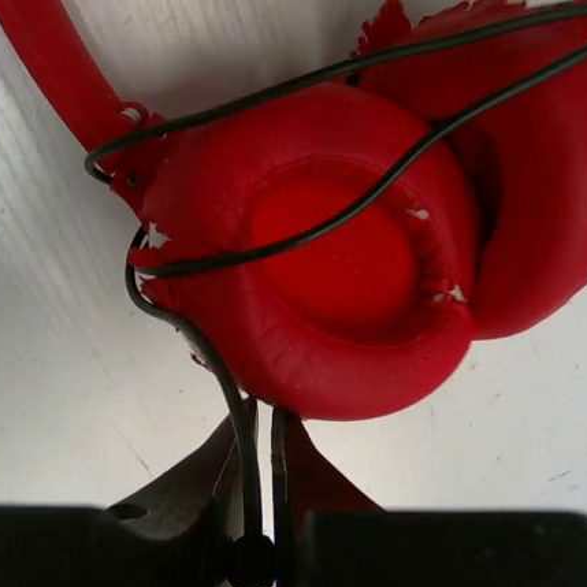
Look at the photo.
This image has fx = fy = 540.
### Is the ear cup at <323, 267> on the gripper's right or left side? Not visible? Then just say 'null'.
right

